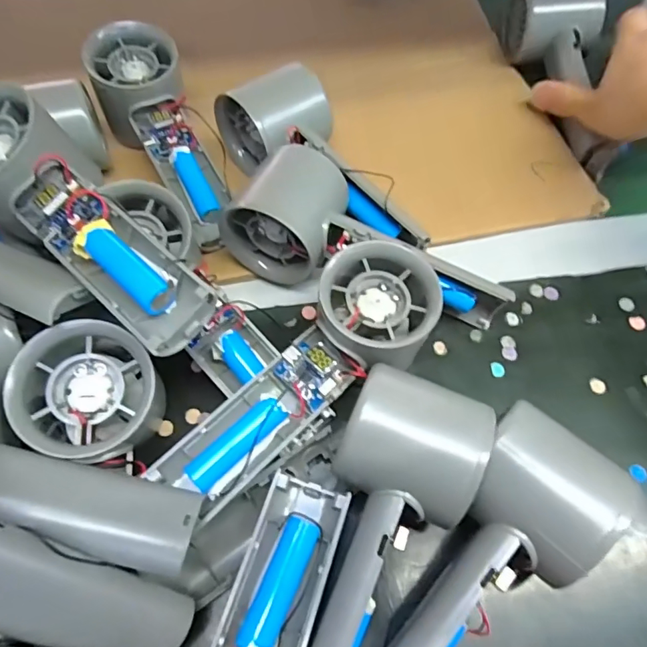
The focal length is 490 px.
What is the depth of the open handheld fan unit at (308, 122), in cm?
29.6
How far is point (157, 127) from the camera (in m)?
0.28
